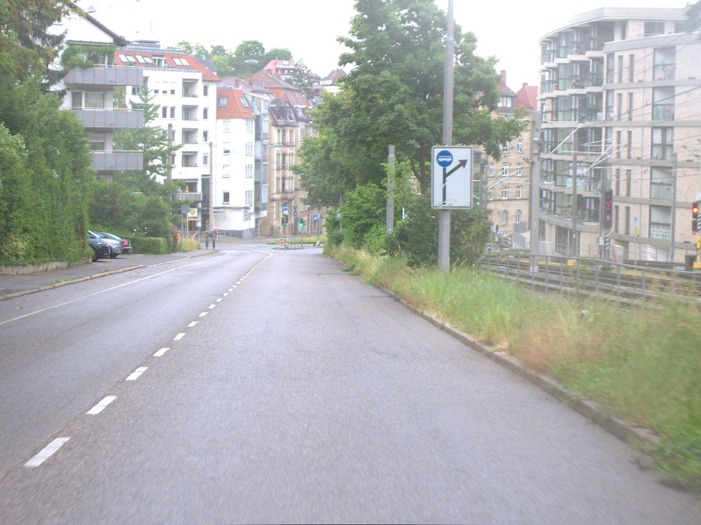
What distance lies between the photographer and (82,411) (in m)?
12.6

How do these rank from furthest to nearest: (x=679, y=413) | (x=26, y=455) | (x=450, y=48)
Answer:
1. (x=450, y=48)
2. (x=679, y=413)
3. (x=26, y=455)

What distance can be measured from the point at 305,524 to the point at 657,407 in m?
4.73

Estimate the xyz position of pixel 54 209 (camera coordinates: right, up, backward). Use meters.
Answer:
(-9.89, 1.76, -50.08)

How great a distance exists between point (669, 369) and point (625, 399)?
0.61 meters

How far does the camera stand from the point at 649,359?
513 inches

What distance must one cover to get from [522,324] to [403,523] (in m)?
12.0

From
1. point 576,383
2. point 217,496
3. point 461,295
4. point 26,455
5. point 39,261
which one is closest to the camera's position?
point 217,496

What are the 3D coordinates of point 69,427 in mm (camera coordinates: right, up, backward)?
(-2189, -1281, -11708)

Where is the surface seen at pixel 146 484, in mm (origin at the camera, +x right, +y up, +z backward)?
(-1237, -1345, -9114)

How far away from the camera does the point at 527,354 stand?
18412 mm

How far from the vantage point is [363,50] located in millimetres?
41628

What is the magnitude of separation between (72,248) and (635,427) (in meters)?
44.4

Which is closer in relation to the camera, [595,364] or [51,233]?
[595,364]

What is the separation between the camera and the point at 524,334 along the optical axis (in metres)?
19.9

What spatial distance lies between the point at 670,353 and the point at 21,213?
3658 cm

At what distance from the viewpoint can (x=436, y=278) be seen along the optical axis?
35135 millimetres

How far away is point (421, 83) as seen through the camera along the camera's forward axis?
40.5m

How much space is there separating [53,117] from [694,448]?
43165 millimetres

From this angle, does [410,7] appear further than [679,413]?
Yes

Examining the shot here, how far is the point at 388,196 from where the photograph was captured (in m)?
62.6

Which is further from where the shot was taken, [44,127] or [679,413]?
[44,127]

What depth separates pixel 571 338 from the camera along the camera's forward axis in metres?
16.4
